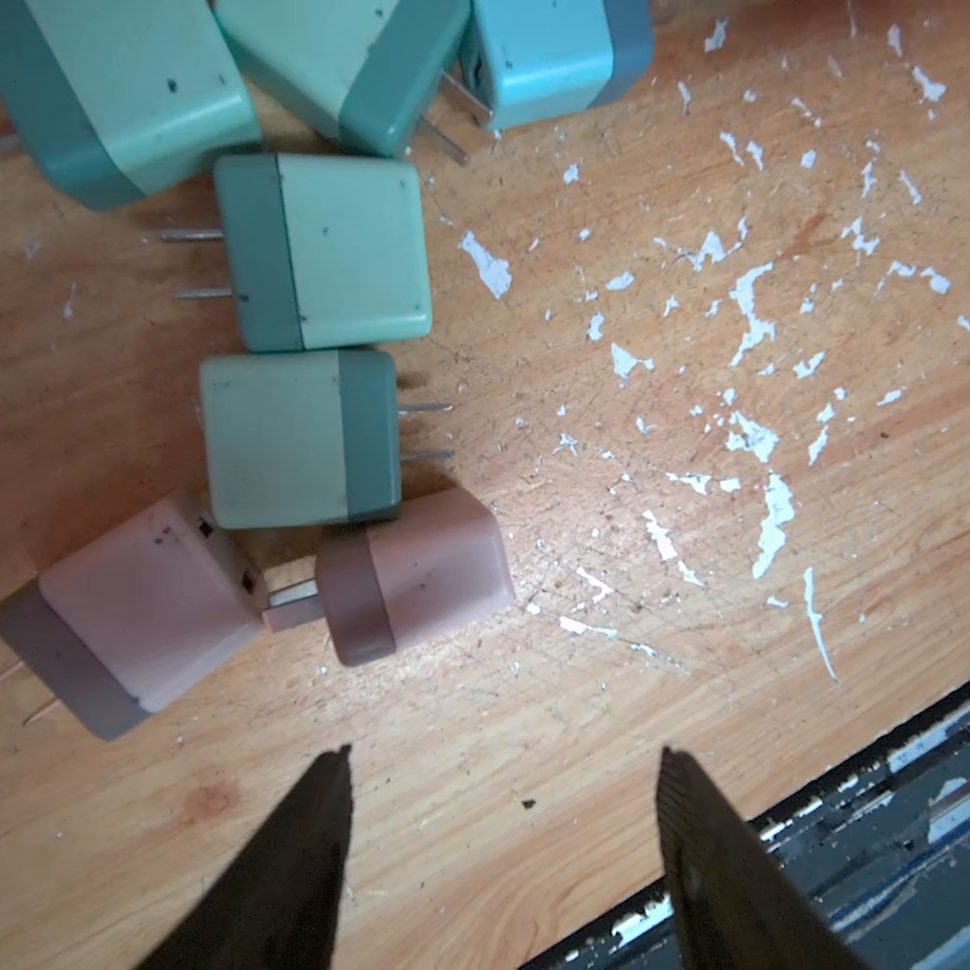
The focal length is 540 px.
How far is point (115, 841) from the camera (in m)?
0.16
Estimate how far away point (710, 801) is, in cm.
7.9
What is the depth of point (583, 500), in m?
0.18
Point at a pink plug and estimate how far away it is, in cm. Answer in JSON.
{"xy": [411, 579], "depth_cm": 13.0}
